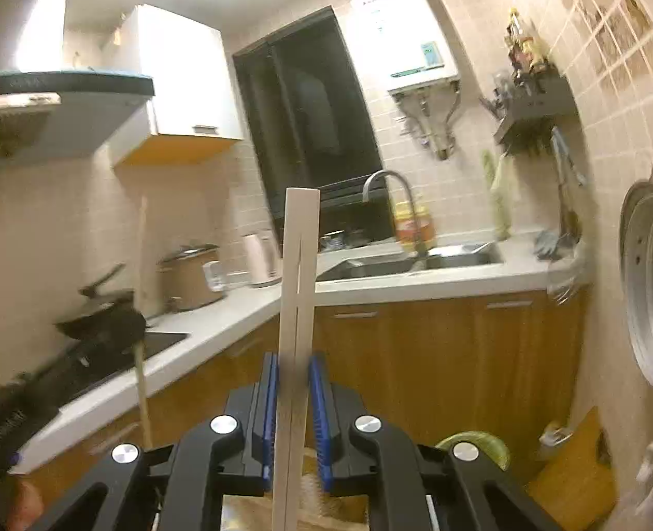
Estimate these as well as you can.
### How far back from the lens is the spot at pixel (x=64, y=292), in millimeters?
880 mm.

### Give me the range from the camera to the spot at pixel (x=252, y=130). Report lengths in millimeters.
1756 mm.

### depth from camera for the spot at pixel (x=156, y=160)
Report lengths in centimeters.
125.8 cm.

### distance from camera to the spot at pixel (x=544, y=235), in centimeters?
83.9 cm.

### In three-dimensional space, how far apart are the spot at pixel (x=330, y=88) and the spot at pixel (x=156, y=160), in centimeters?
94.1 cm.

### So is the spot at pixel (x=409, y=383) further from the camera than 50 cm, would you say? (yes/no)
Yes.

